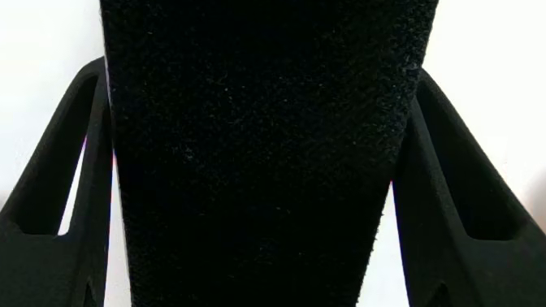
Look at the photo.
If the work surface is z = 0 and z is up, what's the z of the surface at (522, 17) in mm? 0mm
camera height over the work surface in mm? 340mm
